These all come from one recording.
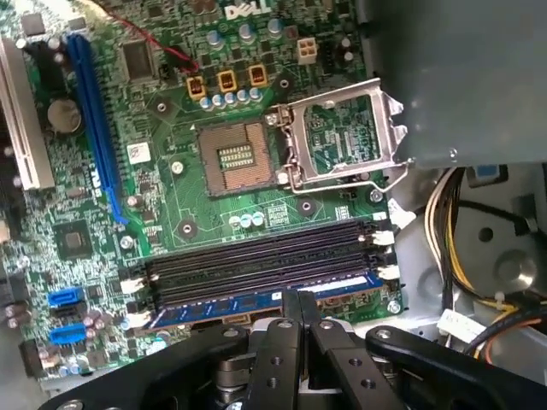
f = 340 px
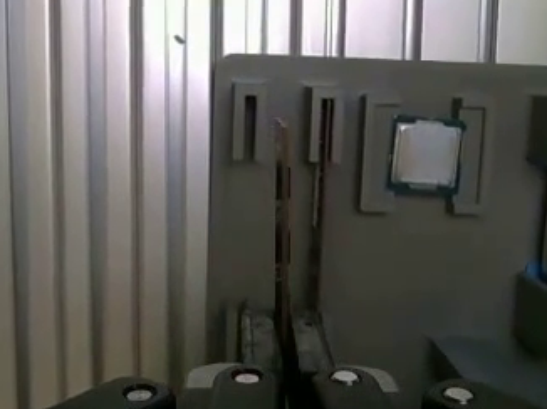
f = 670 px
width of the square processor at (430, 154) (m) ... 0.033
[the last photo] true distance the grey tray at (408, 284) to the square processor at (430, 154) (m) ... 0.069
